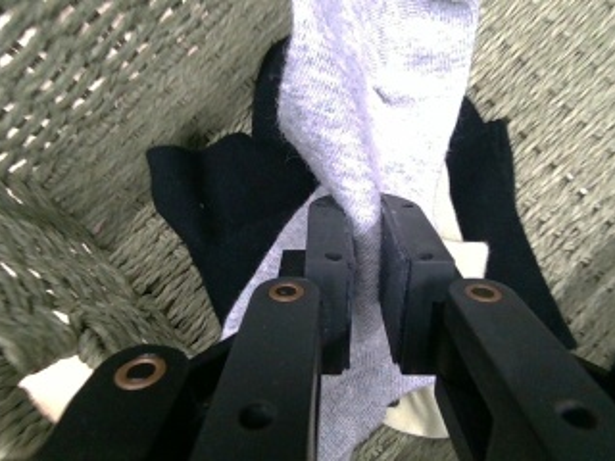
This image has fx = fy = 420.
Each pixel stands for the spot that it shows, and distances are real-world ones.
How far is point (396, 212) away from point (502, 48)?
=> 5.6 in
Quick one: depth of point (502, 48)?
=> 7.7 in
Find the depth of point (156, 58).
=> 7.8 in
Find how much deeper point (237, 87) is than point (396, 212) in this image.
=> 3.9 in
Need depth of point (135, 47) from the camera.
=> 7.2 in
Is point (304, 315) further back in the scene than point (108, 169)? (yes/no)
=> No
Quick check: how far is point (108, 169) from point (304, 315)?
=> 6.8 in
